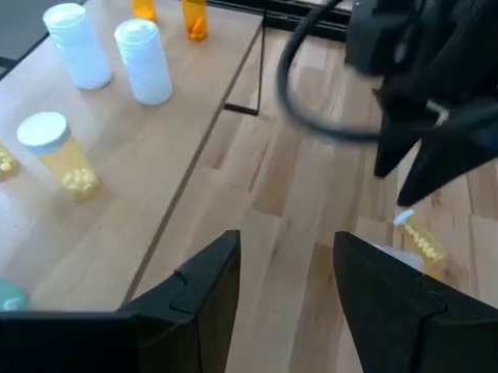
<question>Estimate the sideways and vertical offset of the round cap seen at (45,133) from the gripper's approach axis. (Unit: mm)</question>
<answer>The alignment correction needed for the round cap seen at (45,133) in the end effector's frame is 133 millimetres to the left and 21 millimetres up.</answer>
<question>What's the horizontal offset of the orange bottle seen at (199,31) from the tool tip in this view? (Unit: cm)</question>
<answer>Relative to the jaws, the side-to-side position of the orange bottle seen at (199,31) is 7.5 centimetres to the left.</answer>
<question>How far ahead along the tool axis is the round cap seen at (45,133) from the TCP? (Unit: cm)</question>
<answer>The remaining forward travel before the fingers are even with the round cap seen at (45,133) is 9.1 centimetres.</answer>
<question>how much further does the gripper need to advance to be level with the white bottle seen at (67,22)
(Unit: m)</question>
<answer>Along the tool axis, the white bottle seen at (67,22) sits beyond the tool tip by 0.185 metres.</answer>
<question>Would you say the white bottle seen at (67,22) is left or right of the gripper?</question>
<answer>Relative to the gripper, the white bottle seen at (67,22) is on the left.</answer>
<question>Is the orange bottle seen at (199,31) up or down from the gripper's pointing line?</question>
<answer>For pointing at the orange bottle seen at (199,31), the required vertical shift in the end effector's frame is up.</answer>
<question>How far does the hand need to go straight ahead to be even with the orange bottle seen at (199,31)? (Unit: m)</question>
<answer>The forward offset of the orange bottle seen at (199,31) from the gripper's fingertips along the gripper's pointing direction is 0.275 metres.</answer>
